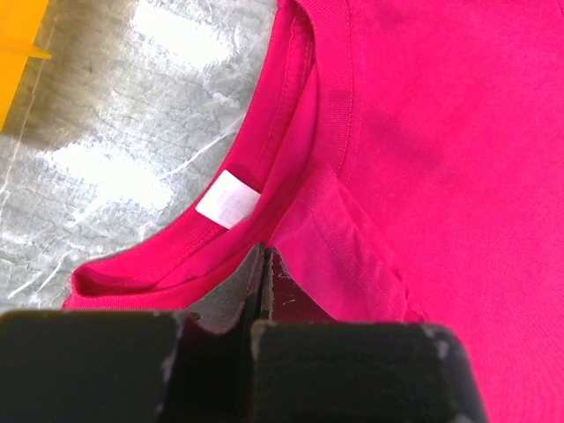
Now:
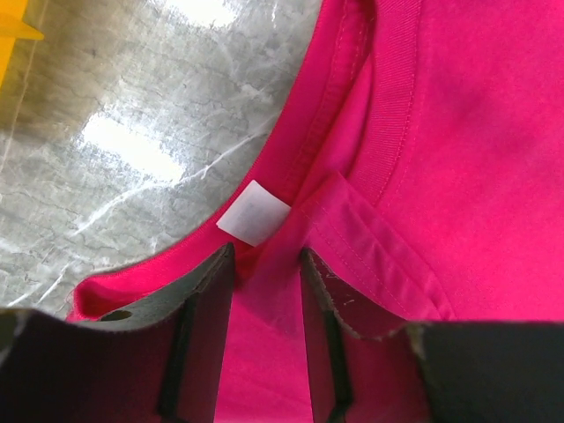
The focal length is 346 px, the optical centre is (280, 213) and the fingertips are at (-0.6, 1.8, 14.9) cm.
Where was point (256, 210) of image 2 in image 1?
[230, 197]
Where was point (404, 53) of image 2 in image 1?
[341, 63]
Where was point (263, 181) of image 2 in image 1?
[235, 173]
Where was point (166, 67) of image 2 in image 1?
[150, 80]
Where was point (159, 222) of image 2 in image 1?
[146, 212]
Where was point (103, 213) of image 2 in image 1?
[98, 206]
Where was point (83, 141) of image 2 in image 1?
[80, 143]
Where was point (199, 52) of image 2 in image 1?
[177, 67]
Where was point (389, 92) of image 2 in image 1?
[332, 95]
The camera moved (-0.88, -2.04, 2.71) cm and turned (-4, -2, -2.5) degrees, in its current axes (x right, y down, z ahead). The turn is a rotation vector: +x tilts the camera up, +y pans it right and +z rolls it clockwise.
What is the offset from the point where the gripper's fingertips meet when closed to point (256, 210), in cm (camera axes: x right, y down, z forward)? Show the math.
In image 1: (230, 197)
Lens distortion: small
With the camera's turn undone = (230, 197) rotated by (4, 2, 2.5) degrees = (243, 171)
Parallax in y = 171 - 210 = -39 px
Pixels from centre = 171 - 213 = -42 px
Depth = (focal length * move down - pixels from centre * move ahead) / parallax = (346 * (-2.04) - (-42) * 2.71) / (-39) = (-705.84 - (-113.82)) / (-39) = -592.02 / (-39) = 15.2 cm
Right of the camera = (x - centre x) * depth / focal length = (256 - 280) * 15.2 / 346 = -1.1 cm
Down from the camera = (y - centre y) * depth / focal length = (210 - 213) * 15.2 / 346 = -0.1 cm
From the fingertips = (right, down, depth) - fingertips = (-1.1, -0.1, 15.2) - (-0.6, 1.8, 14.9) = (-0.5, -1.9, 0.3) cm
If I closed now, would that point be between the fingertips? no
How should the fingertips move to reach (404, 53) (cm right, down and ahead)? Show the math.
In image 1: (341, 63)
Lens distortion: small
With the camera's turn undone = (341, 63) rotated by (4, 2, 2.5) degrees = (363, 35)
Parallax in x = 363 - 404 = -41 px
Pixels from centre = 363 - 280 = 83 px
Depth = (focal length * move right - pixels from centre * move ahead) / parallax = (346 * (-0.88) - 83 * 2.71) / (-41) = (-304.48 - 224.93) / (-41) = -529.41 / (-41) = 12.9 cm
Right of the camera ≈ 4.7 cm
Down from the camera ≈ -6.1 cm
From the fingertips = (right, down, depth) - fingertips = (4.7, -6.1, 12.9) - (-0.6, 1.8, 14.9) = (5.3, -7.9, -2.0) cm
If I closed now, would that point be between the fingertips? no
